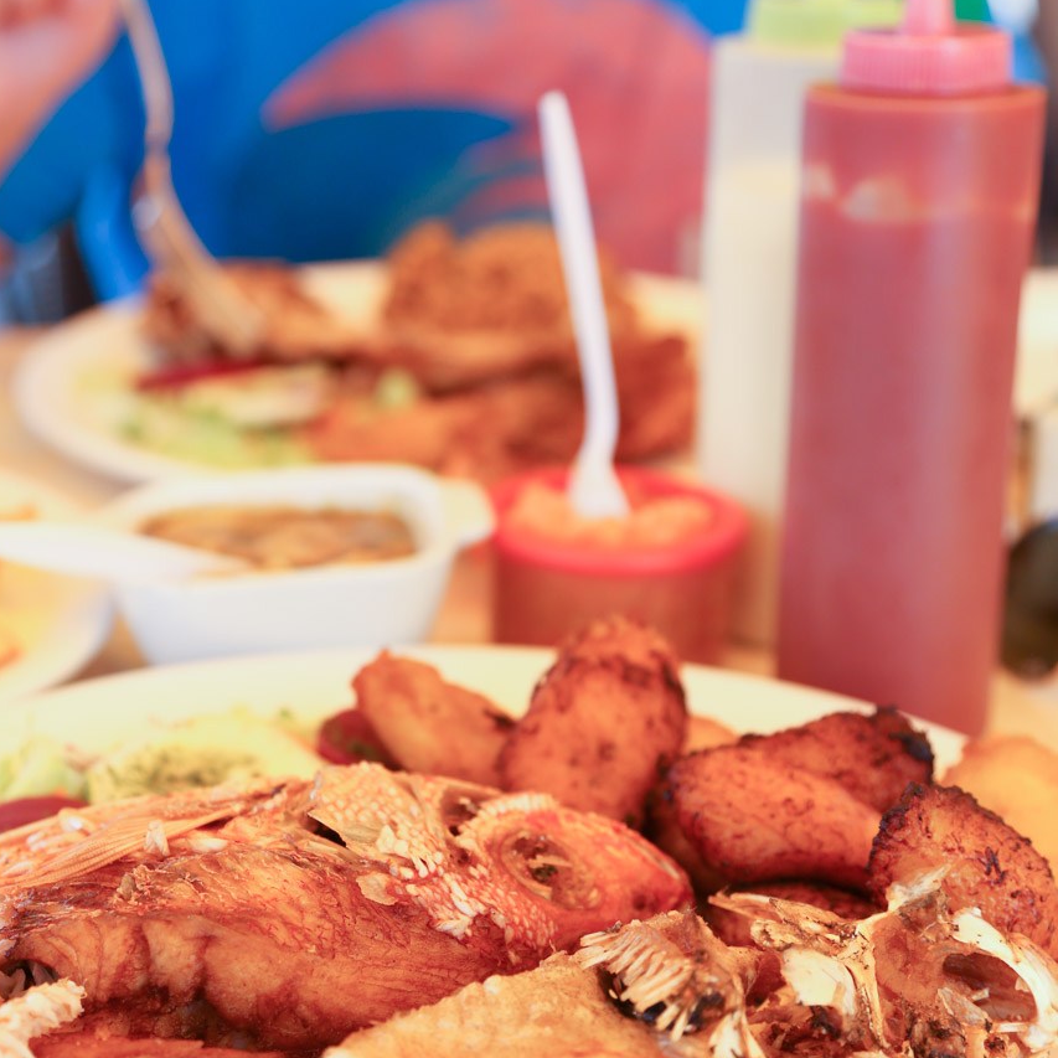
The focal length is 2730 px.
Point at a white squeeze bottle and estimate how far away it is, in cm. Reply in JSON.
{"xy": [763, 238], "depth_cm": 73.1}
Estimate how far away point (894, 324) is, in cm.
65.6
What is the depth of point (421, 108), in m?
1.28
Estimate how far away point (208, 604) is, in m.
0.69
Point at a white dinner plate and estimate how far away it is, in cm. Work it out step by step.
Position in the image: (113, 355)
Edges: (15, 398), (695, 284)
Size in the image = √((695 − 15)² + (398 − 284)²) = 689 px
True size ≈ 24.4 cm
Depth = focal length × true size ÷ size in the image = 2730 × 24.4 ÷ 689 = 96.7 cm
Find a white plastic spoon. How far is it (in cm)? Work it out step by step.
Position in the image: (586, 310)
Edges: (557, 89), (608, 514)
Size in the image = √((608 − 557)² + (514 − 89)²) = 428 px
True size ≈ 11.4 cm
Depth = focal length × true size ÷ size in the image = 2730 × 11.4 ÷ 428 = 72.7 cm
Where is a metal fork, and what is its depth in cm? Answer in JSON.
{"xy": [156, 133], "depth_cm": 98.5}
